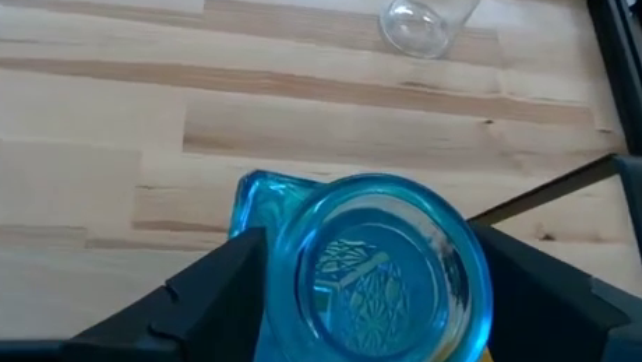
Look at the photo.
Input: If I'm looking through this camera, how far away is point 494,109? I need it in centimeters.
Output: 33.4 centimeters
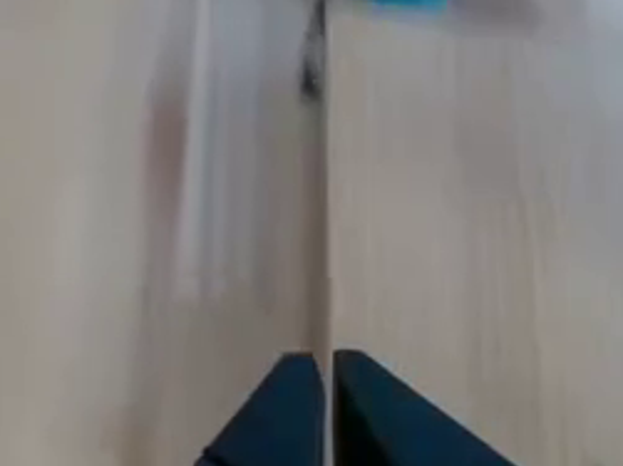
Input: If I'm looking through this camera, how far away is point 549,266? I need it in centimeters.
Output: 27.3 centimeters
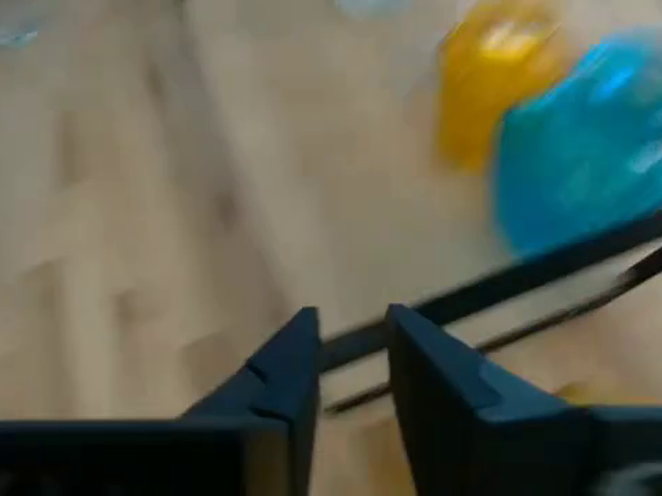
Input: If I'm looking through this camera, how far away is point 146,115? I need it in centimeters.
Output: 43.8 centimeters
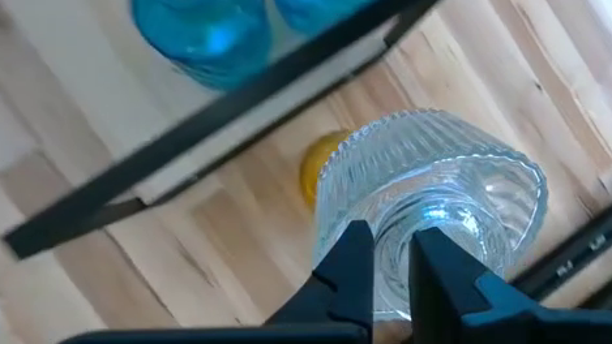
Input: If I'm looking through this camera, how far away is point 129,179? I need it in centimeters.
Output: 15.9 centimeters
